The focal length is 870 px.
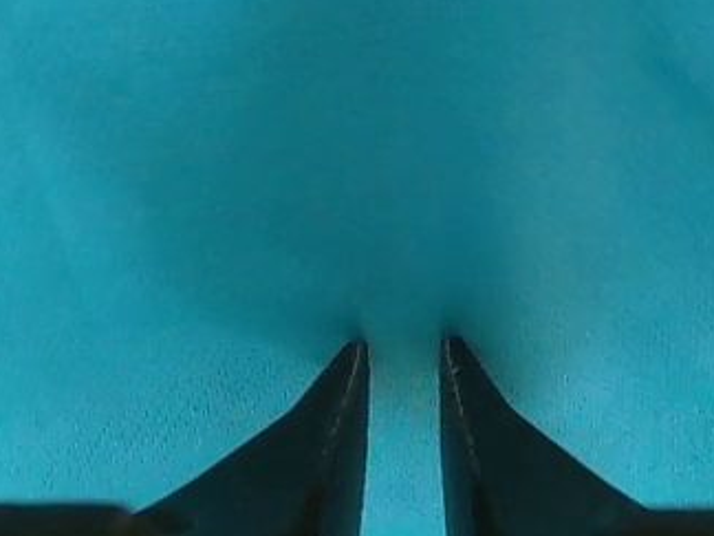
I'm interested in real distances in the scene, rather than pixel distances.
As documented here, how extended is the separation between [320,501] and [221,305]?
0.07 meters

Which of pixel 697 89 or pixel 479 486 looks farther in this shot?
pixel 697 89

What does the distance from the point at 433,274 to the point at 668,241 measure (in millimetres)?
38

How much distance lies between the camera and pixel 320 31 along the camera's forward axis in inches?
4.63

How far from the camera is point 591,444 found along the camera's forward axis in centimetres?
16.2

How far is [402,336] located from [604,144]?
4.7cm

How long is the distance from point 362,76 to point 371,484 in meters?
0.09

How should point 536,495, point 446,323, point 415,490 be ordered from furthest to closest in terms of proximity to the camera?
1. point 415,490
2. point 446,323
3. point 536,495

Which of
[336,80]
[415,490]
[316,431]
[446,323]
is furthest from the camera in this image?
[415,490]

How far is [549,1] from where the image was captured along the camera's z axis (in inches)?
4.44

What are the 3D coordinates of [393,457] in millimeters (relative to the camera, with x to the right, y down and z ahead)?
(7, 36, 167)

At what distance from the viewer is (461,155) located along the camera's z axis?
12.7 centimetres

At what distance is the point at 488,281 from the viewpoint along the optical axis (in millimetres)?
140

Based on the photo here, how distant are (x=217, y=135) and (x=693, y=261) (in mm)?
77

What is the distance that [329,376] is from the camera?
12.5 cm

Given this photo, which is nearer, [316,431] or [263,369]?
[316,431]

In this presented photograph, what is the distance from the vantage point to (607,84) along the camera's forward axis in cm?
11.9

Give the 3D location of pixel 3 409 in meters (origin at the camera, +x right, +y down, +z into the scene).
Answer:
(-0.064, 0.026, 0.162)

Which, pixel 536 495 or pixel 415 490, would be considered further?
pixel 415 490

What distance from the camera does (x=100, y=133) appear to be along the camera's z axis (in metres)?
0.13

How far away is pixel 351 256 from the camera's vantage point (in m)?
0.14

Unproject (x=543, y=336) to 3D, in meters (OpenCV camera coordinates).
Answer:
(0.032, 0.012, 0.147)

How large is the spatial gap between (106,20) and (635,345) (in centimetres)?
9.9
